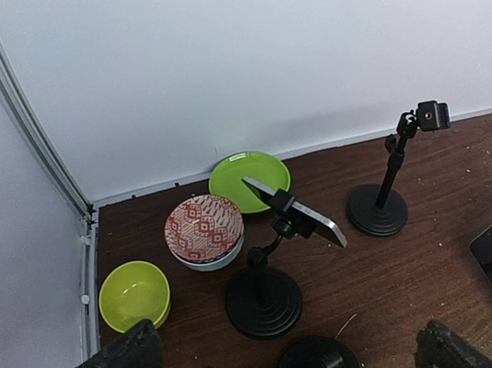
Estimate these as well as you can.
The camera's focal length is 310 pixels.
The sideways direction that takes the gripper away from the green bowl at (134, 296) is right.
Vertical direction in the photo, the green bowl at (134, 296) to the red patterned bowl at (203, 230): up.
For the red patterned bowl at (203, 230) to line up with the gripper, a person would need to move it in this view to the right.
